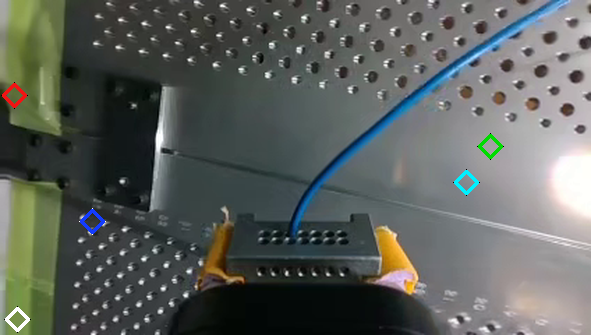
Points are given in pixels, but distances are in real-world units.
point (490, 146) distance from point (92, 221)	30.8 cm.
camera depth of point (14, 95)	34.4 cm.
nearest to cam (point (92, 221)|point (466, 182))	Point (466, 182).
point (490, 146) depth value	27.0 cm.
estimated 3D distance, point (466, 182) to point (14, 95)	35.6 cm.
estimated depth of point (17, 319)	38.1 cm.
